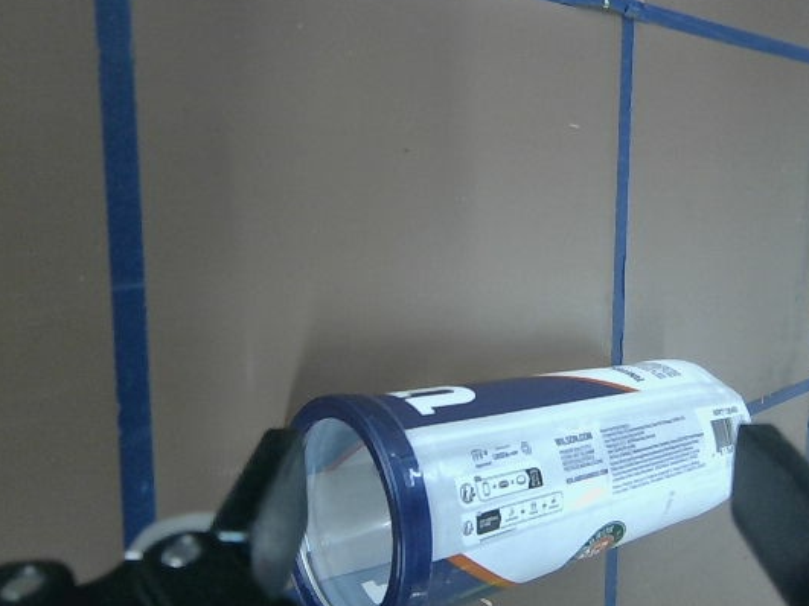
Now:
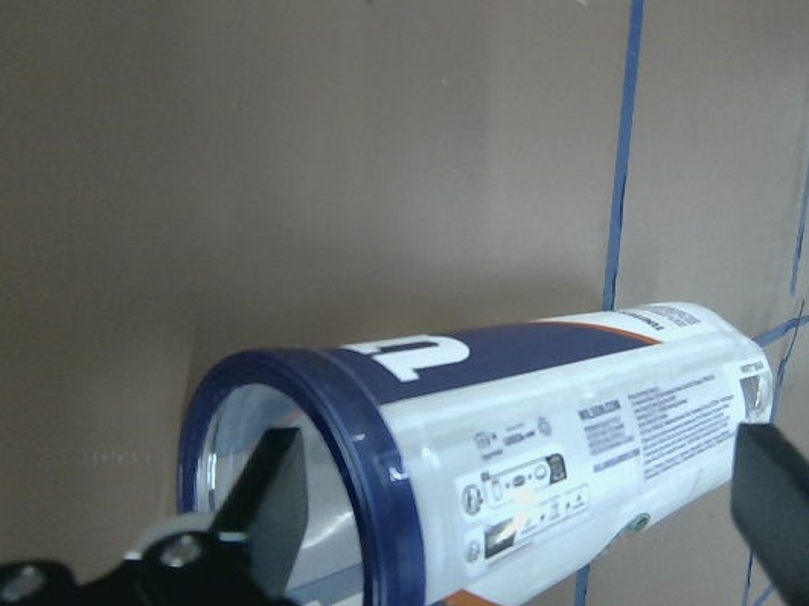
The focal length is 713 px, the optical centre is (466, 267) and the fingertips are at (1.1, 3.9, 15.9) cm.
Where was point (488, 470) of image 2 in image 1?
[479, 475]
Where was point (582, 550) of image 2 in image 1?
[562, 541]
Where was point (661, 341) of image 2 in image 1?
[638, 390]
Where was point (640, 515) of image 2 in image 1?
[614, 522]
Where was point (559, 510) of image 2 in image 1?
[537, 508]
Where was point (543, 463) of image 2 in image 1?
[523, 473]
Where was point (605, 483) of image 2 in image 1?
[577, 492]
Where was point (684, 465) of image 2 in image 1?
[653, 485]
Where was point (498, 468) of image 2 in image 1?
[488, 474]
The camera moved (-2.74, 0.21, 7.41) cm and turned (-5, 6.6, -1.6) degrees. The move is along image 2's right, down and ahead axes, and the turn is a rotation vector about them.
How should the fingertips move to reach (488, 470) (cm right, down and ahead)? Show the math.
Match in image 1: (479, 475)
Lens distortion: small
Without the rotation = (479, 475) rotated by (5, -6.6, 1.6) degrees = (392, 409)
Shift in x = 392 - 488 = -96 px
Pixels from centre = 392 - 466 = -74 px
Depth = (focal length × move right - pixels from centre × move ahead) / shift = (713 × (-2.74) - (-74) × 7.41) / (-96) = (-1953.62 - (-548.34)) / (-96) = -1405.28 / (-96) = 14.6 cm
Right of the camera = (x - centre x) × depth / focal length = (488 - 466) × 14.6 / 713 = 0.5 cm
Down from the camera = (y - centre y) × depth / focal length = (470 - 267) × 14.6 / 713 = 4.2 cm
Offset = (right, down, depth) - fingertips = (0.5, 4.2, 14.6) - (1.1, 3.9, 15.9) = (-0.6, 0.3, -1.3) cm
If I closed now, would that point be between the fingertips? yes
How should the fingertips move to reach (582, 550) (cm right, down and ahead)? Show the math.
Match in image 1: (562, 541)
Lens distortion: small
Without the rotation = (562, 541) rotated by (5, -6.6, 1.6) degrees = (471, 471)
Shift in x = 471 - 582 = -111 px
Pixels from centre = 471 - 466 = 5 px
Depth = (focal length × move right - pixels from centre × move ahead) / shift = (713 × (-2.74) - 5 × 7.41) / (-111) = (-1953.62 - 37.05) / (-111) = -1990.67 / (-111) = 17.9 cm
Right of the camera = (x - centre x) × depth / focal length = (582 - 466) × 17.9 / 713 = 2.9 cm
Down from the camera = (y - centre y) × depth / focal length = (550 - 267) × 17.9 / 713 = 7.1 cm
Offset = (right, down, depth) - fingertips = (2.9, 7.1, 17.9) - (1.1, 3.9, 15.9) = (1.8, 3.2, 2.0) cm
If I closed now, would that point be between the fingertips? no
